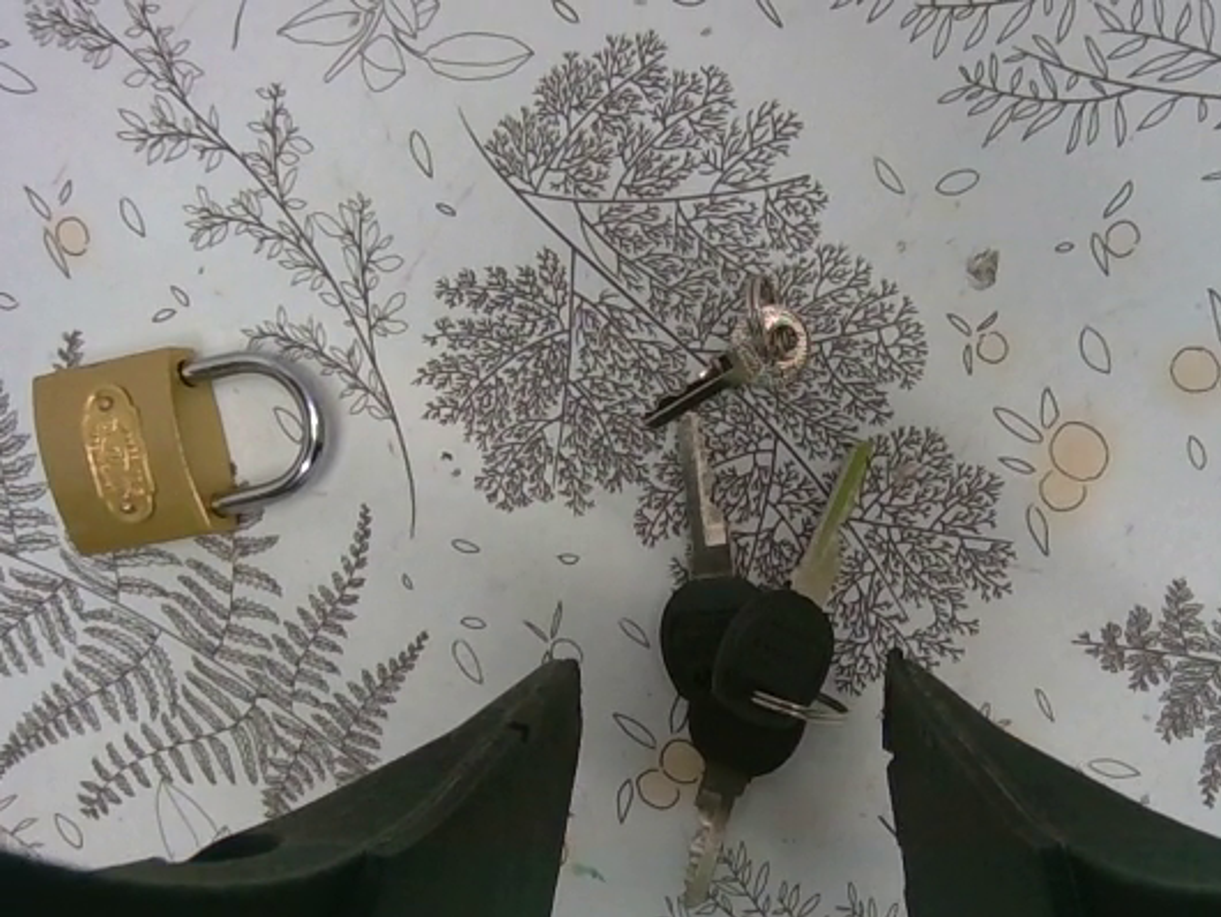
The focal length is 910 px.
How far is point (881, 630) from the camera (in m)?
0.173
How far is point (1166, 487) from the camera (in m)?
0.162
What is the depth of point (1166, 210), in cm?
15.6
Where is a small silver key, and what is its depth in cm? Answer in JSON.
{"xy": [742, 365], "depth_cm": 16.9}
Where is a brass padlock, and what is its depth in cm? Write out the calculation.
Position in the image: (162, 441)
Edges: (42, 469), (322, 415)
Size in the image = √((322 − 42)² + (469 − 415)²) = 285 px
True size ≈ 5.6 cm
Depth = focal length × true size / size in the image = 910 × 5.6 / 285 = 17.9 cm
